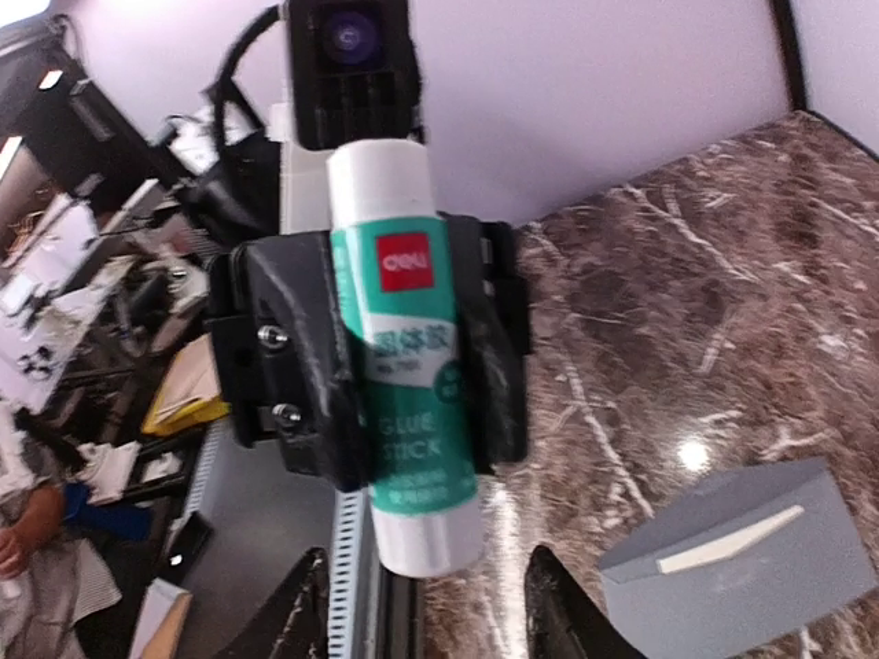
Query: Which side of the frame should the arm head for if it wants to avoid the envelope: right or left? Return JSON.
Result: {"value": "left"}
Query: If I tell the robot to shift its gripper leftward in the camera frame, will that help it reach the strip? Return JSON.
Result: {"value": "no"}
